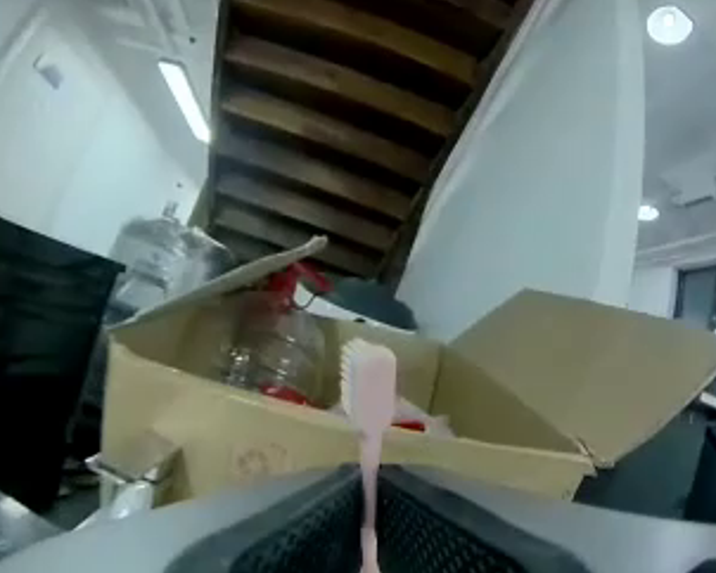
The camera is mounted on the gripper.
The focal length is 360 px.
pixel of the slim pale-pink plastic toothbrush - 368,493
